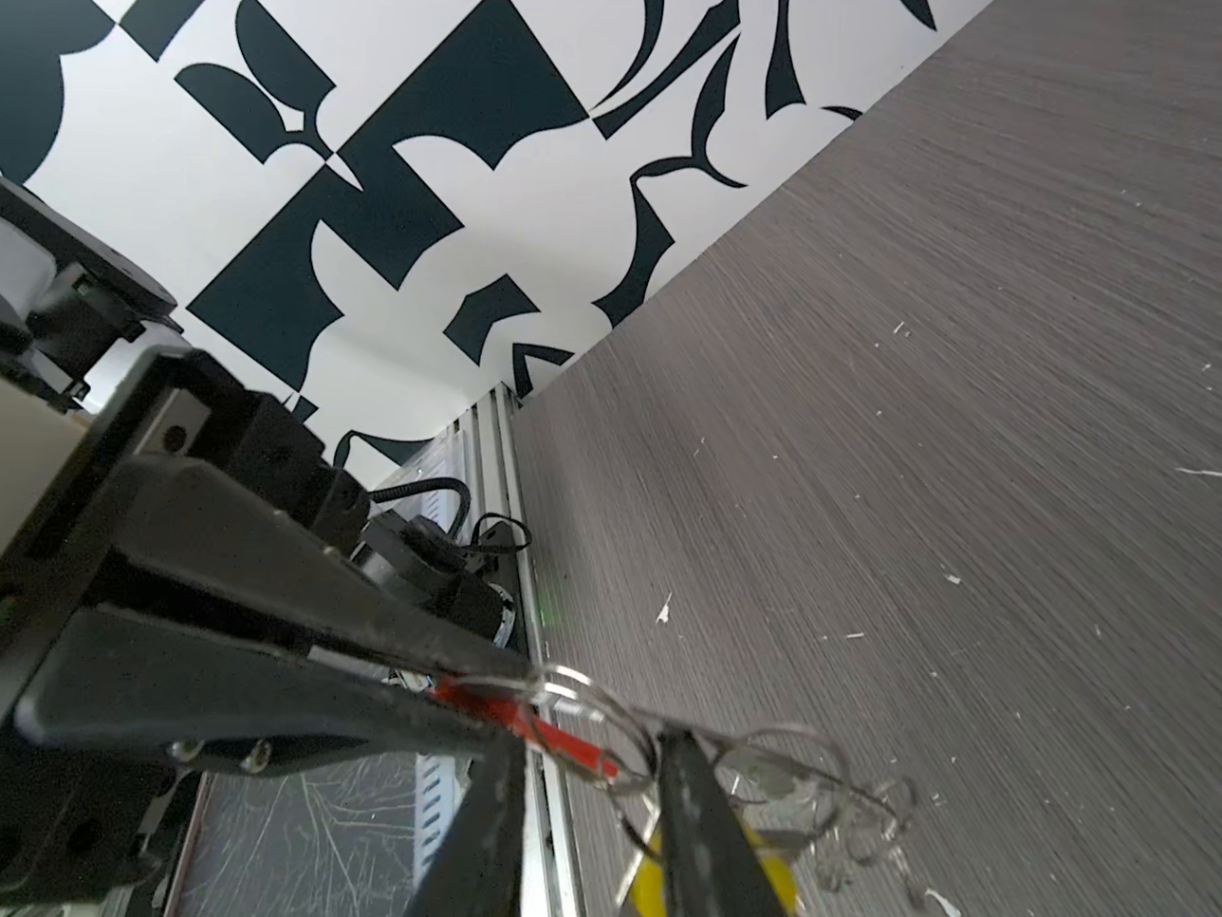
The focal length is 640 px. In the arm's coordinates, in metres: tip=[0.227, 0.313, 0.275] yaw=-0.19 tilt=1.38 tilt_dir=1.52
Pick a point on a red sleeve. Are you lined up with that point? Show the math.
Red sleeve: at (515, 711)
Spot straight below the gripper: below the image
Gap right in the image ≈ -0.025 m
Gap up in the image ≈ 0.019 m
Image right, in the arm's axes = (cos(yaw), sin(yaw)) = (cos(-0.19), sin(-0.19)) = (0.982, -0.189)
Image up, in the arm's axes = (-sin(yaw), cos(yaw)) = (0.189, 0.982)
Move = gap right * image right + gap up * image up = -0.025 * (0.982, -0.189) + 0.019 * (0.189, 0.982) = (-0.021, 0.023) m
Target = tip + move = (0.227, 0.313) + (-0.021, 0.023) = (0.206, 0.336) m
Length of the move = sqrt((-0.021)^2 + 0.023^2) = 0.031 m
Lined up (within 0.02 m)? 0.031 >= 0.02, so no
